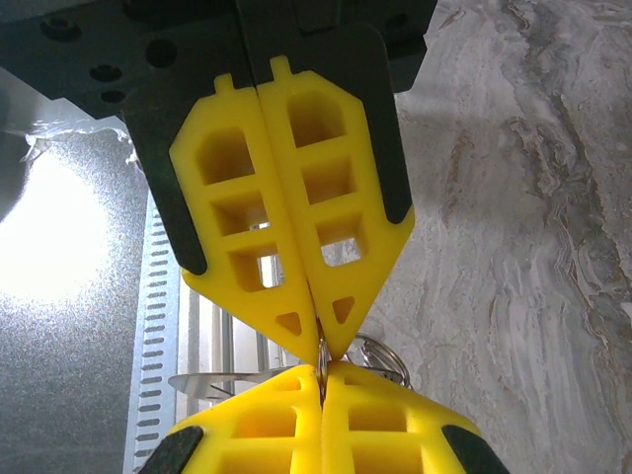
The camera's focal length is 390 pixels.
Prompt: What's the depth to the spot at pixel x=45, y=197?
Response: About 42.3 centimetres.

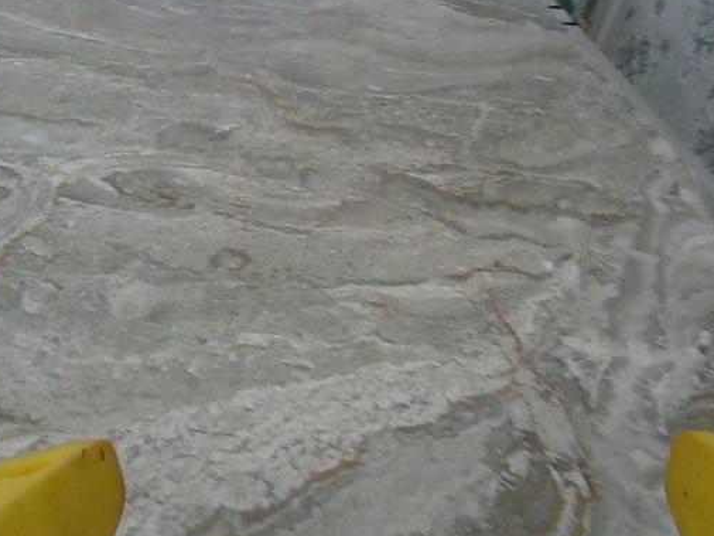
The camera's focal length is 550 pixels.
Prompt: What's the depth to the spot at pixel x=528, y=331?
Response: About 19.6 centimetres.

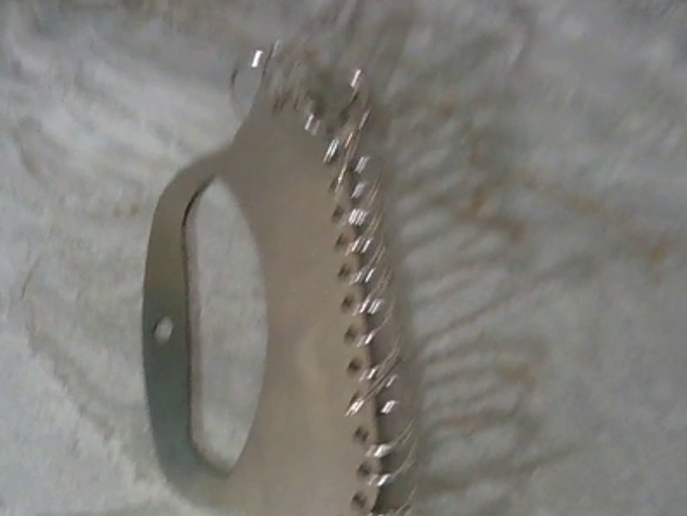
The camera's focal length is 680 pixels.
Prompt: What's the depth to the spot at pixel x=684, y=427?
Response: About 16.8 centimetres.

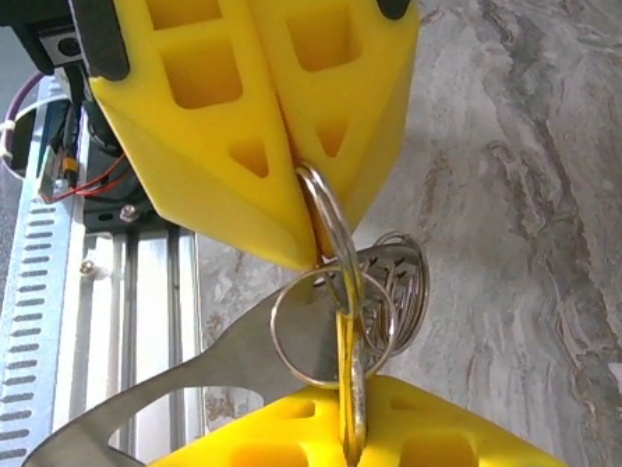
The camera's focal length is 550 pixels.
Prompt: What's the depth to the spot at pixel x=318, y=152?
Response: About 7.8 centimetres.

